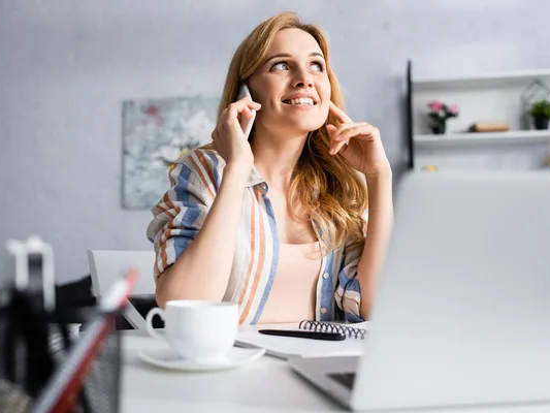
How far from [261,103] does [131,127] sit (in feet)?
8.01

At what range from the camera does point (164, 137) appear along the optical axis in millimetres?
3658

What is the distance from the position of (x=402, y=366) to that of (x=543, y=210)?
0.14 meters

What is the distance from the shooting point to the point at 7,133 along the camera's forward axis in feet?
12.5

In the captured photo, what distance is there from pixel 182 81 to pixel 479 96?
1707 millimetres

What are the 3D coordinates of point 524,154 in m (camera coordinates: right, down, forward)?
(1.36, -0.28, 3.39)

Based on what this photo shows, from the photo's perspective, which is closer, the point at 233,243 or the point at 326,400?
the point at 326,400

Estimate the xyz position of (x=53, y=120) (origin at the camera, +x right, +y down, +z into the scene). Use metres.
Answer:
(-1.37, -0.53, 3.79)

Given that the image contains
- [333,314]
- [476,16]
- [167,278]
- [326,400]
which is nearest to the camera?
[326,400]

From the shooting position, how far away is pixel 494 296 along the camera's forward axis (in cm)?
43

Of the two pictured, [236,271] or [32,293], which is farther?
[236,271]

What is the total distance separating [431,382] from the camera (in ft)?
1.48

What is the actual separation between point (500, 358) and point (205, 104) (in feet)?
10.9

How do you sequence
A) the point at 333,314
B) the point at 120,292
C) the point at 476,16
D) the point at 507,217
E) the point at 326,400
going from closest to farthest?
the point at 120,292 → the point at 507,217 → the point at 326,400 → the point at 333,314 → the point at 476,16

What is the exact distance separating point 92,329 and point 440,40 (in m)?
3.49

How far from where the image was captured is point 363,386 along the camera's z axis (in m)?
0.44

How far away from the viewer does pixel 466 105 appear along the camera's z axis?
11.2ft

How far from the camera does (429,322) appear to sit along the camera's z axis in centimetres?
43

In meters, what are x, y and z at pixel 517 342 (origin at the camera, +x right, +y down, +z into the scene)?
(0.17, 0.10, 0.45)

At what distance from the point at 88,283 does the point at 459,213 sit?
295cm

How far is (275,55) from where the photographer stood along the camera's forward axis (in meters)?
1.40

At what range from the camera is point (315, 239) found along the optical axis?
138 centimetres

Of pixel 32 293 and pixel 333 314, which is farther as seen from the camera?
pixel 333 314
